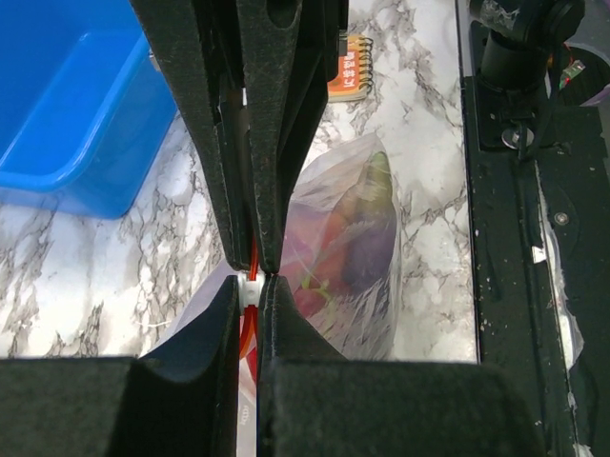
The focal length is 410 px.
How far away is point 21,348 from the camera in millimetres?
420

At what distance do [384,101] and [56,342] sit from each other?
458 millimetres

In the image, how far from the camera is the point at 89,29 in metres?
0.657

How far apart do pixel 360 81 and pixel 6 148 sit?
0.504 meters

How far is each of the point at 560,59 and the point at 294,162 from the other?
451 mm

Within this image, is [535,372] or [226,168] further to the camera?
[535,372]

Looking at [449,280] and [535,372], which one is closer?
[535,372]

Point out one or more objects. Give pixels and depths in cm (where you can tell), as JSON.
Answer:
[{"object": "flat orange card", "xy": [349, 69], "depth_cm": 51.9}, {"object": "hard blue bin", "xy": [11, 106], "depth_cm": 56.6}, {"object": "food", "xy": [345, 229]}]

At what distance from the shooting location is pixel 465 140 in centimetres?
46.0

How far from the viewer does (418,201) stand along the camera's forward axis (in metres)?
0.431

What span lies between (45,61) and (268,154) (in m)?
0.670

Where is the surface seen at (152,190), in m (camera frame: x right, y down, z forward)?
(-0.188, -0.046, 0.493)

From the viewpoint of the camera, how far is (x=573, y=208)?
1.309 ft

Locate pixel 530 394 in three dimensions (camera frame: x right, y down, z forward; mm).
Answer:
(178, 132, 336)

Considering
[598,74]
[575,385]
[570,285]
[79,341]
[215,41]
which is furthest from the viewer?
[598,74]

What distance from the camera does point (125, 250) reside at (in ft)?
1.504

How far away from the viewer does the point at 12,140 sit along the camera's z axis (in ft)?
1.866

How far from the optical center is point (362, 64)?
1.706 ft
